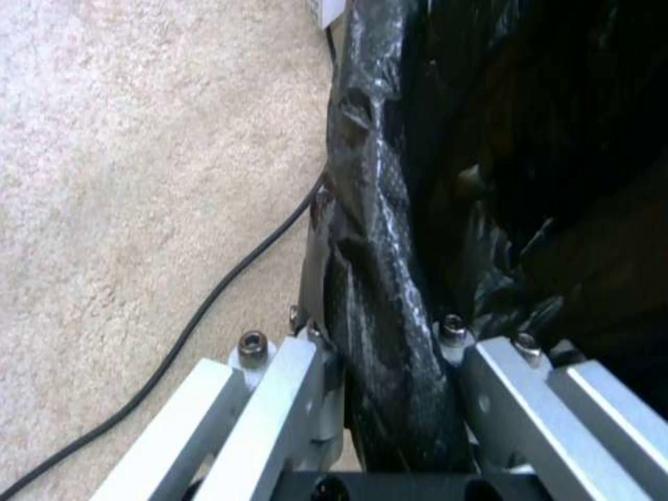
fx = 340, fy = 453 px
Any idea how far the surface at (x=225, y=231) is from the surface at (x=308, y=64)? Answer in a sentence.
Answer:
The vector from the surface at (x=225, y=231) to the surface at (x=308, y=64) has a length of 0.174 m.
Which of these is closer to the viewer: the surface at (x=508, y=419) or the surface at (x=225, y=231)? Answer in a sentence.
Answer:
Of the surface at (x=508, y=419) and the surface at (x=225, y=231), the shallower in depth is the surface at (x=508, y=419).
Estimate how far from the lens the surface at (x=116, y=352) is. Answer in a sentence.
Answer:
The surface at (x=116, y=352) has a depth from the camera of 0.298 m.
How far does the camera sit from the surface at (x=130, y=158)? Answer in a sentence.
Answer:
The camera sees the surface at (x=130, y=158) at a depth of 0.349 m.
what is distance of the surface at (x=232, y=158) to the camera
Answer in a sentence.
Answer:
From where the picture was taken, the surface at (x=232, y=158) is about 0.355 m away.
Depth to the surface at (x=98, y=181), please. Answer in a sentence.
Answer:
The surface at (x=98, y=181) has a depth from the camera of 0.341 m.
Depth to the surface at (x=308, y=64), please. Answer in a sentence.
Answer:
Seen from the camera, the surface at (x=308, y=64) lies at a depth of 0.390 m.
